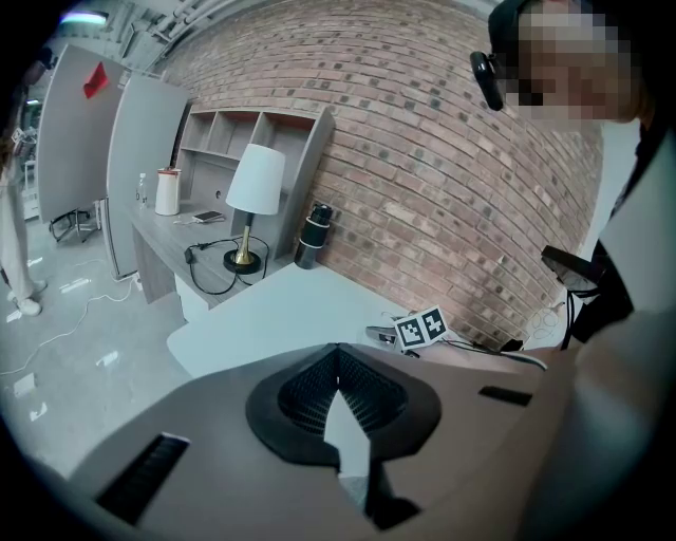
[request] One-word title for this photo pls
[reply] Workspace
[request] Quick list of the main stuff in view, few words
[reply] brick wall, desk with shelves, lamp, phone, white table, printed markers, person
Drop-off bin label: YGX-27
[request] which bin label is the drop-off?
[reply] The drop-off bin label is YGX-27.
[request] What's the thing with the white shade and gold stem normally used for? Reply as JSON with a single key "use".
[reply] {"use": "lighting a desk or room"}
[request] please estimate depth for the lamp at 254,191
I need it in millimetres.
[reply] 369 millimetres
